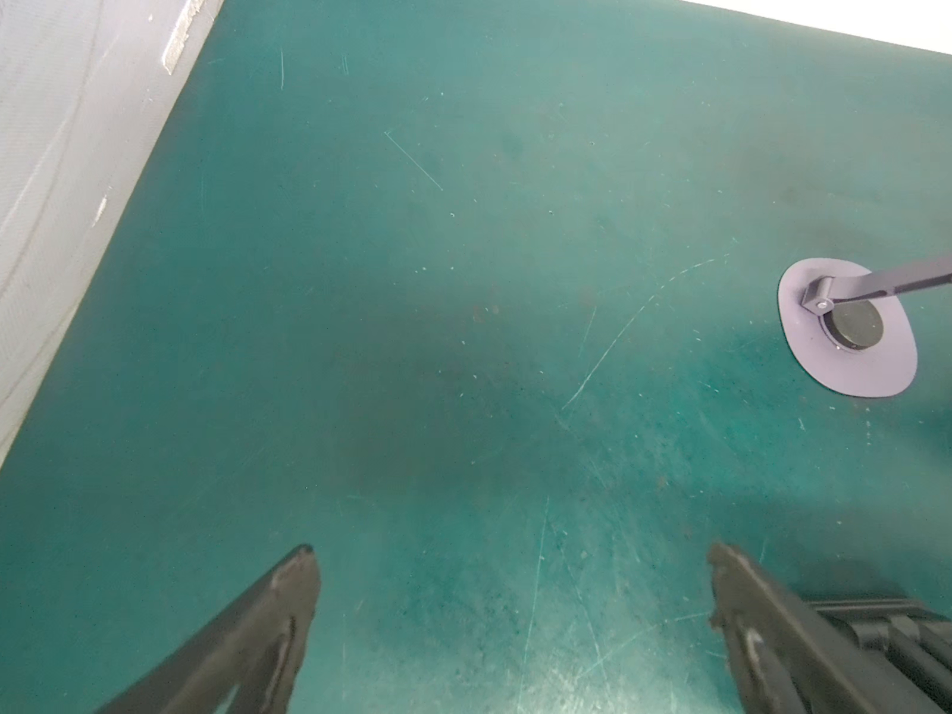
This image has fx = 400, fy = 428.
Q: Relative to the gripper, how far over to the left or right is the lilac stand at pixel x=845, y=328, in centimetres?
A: 19.2 cm right
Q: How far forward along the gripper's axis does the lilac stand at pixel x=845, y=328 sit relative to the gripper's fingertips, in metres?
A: around 0.145 m
